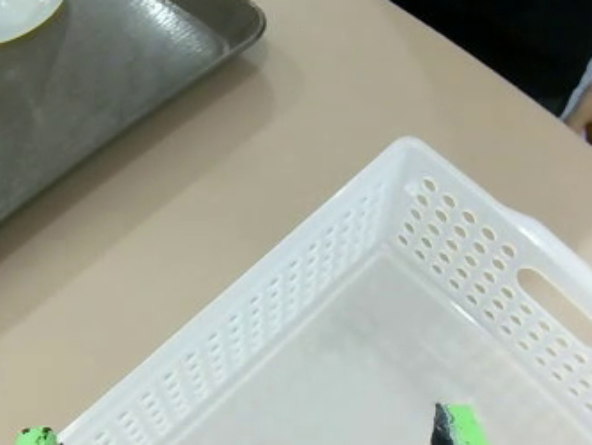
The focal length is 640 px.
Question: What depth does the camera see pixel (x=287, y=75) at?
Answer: 16.4 inches

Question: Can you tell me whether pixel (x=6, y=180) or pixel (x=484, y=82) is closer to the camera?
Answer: Pixel (x=6, y=180)

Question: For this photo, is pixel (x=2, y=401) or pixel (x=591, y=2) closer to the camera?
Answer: Pixel (x=2, y=401)

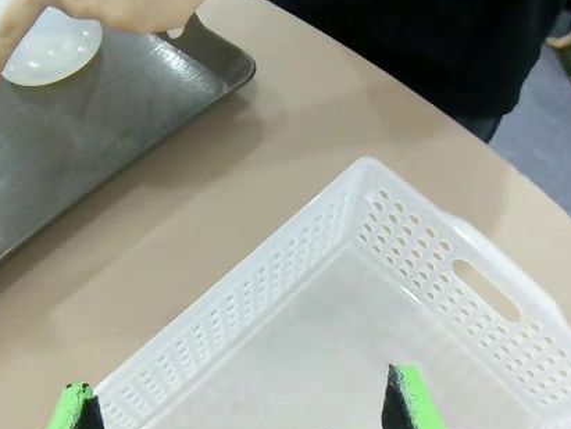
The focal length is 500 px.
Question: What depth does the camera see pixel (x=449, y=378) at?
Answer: 12.2 inches

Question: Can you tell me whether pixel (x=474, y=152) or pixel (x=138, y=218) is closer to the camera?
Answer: Pixel (x=138, y=218)

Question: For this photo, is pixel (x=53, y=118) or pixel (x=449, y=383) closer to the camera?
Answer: Pixel (x=449, y=383)

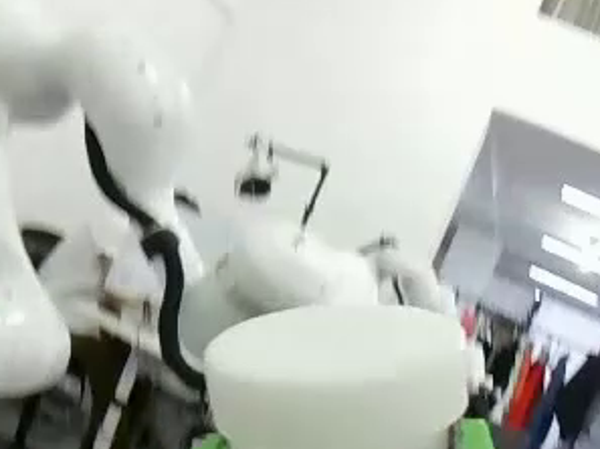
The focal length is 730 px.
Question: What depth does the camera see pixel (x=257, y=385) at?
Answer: 5.1 inches

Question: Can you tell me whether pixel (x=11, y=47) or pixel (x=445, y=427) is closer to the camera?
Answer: Pixel (x=445, y=427)

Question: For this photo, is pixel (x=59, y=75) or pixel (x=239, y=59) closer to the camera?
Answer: Pixel (x=59, y=75)

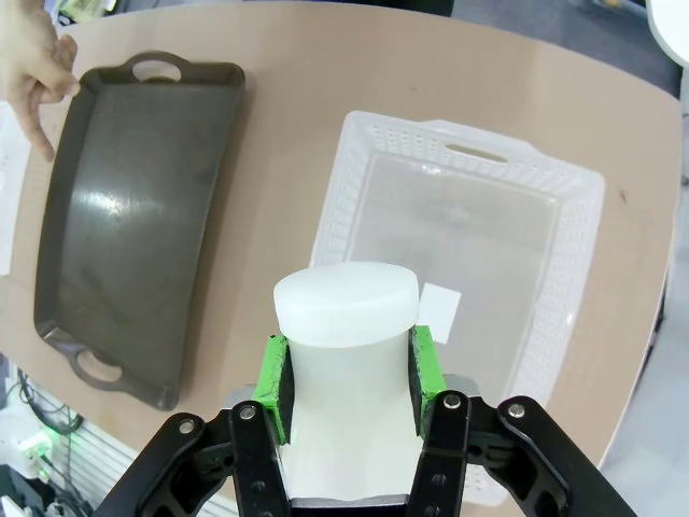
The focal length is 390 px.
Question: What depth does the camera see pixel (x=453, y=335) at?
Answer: 14.1 inches

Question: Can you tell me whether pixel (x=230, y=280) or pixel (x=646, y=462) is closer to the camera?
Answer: Pixel (x=230, y=280)

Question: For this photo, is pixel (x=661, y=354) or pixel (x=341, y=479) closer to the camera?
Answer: Pixel (x=341, y=479)

